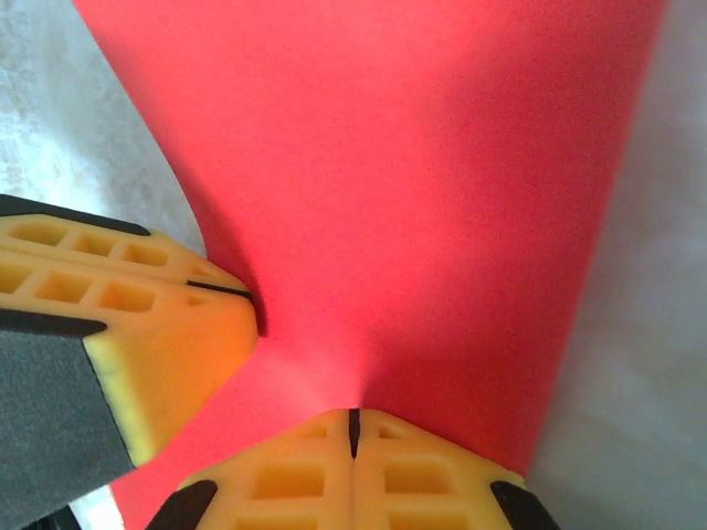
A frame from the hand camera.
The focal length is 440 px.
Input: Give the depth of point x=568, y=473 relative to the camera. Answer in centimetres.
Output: approx. 6.7 centimetres
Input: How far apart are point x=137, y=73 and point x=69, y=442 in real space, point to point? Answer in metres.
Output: approx. 0.108 metres
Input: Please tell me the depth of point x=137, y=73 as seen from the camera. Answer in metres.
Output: approx. 0.135 metres
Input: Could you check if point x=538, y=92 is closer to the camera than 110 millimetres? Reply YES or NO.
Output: YES
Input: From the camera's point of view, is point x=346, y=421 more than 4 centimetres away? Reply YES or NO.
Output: YES
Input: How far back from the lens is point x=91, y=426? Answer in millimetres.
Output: approx. 85 millimetres
